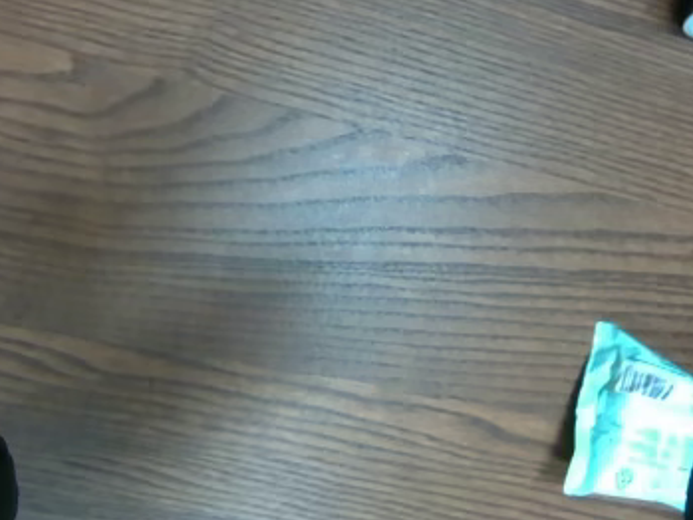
To line up with the teal packet, the gripper must shift right.
The gripper's remaining advance to be level with the teal packet is 18.7 cm.
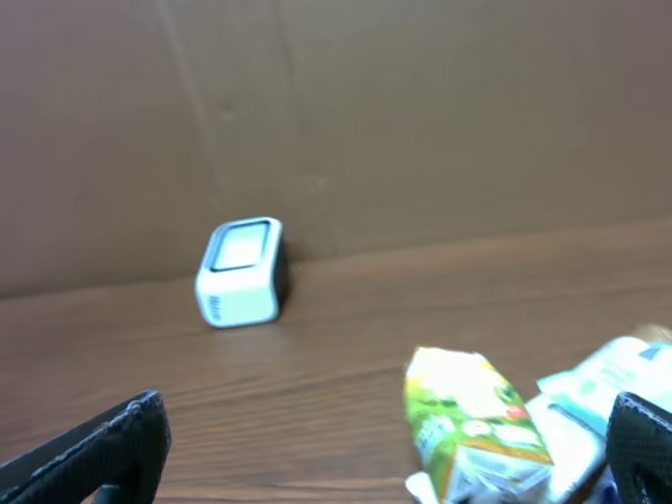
To line up with the packet at pixel x=487, y=462, the gripper must shift right.
The gripper's remaining advance to be level with the packet at pixel x=487, y=462 is 9.7 cm.
